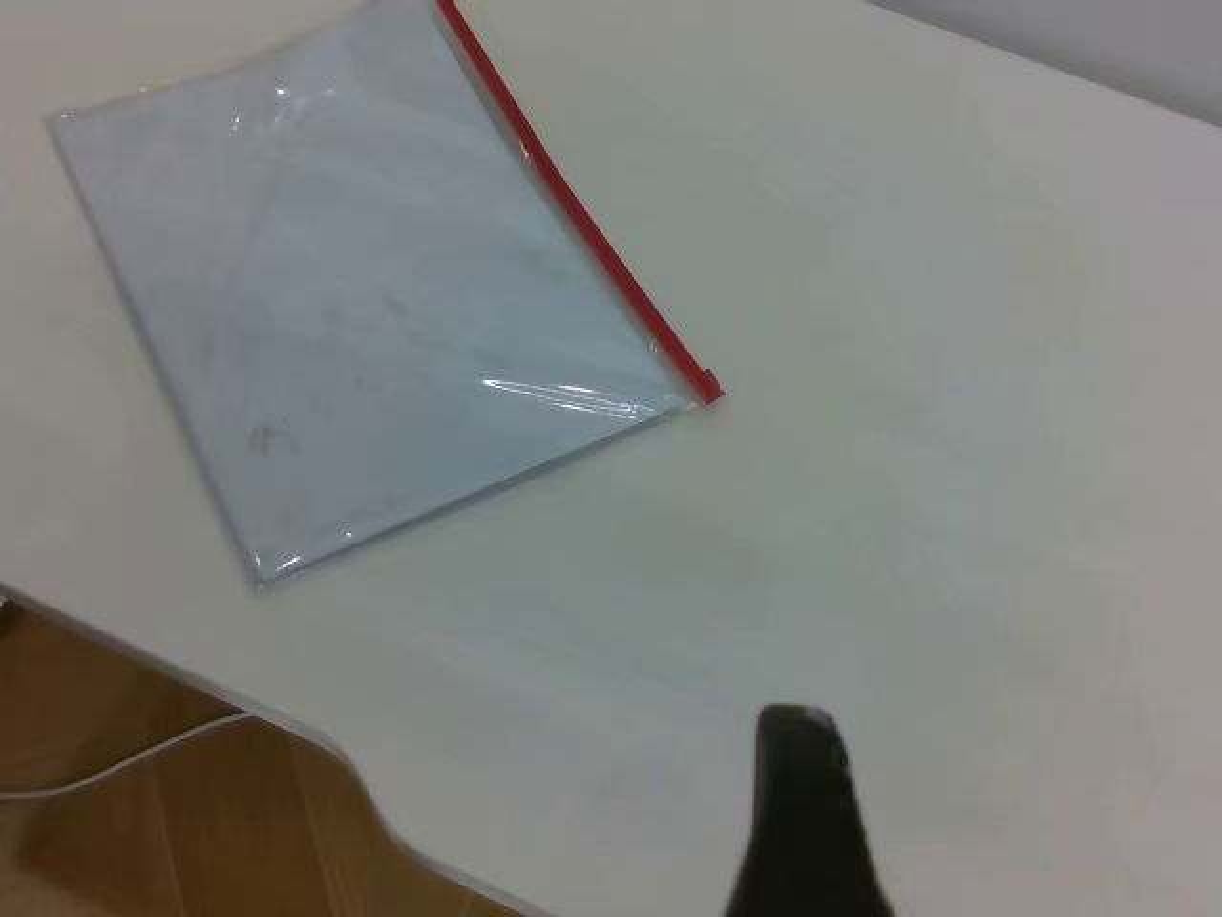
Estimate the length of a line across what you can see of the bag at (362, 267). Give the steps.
True size ≈ 23.4 cm
Edges: (151, 355), (566, 184)
Size in the image = √((566 − 151)² + (355 − 184)²) = 449 px
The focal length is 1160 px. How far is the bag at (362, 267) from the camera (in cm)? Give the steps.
Distance = focal length × true size / size in the image = 1160 × 23.4 / 449 = 60.5 cm
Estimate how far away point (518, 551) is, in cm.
52.2
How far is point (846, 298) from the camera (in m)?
0.616
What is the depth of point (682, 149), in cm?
66.5
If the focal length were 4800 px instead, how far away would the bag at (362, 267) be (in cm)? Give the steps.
Distance = focal length × true size / size in the image = 4800 × 23.4 / 449 = 250.2 cm
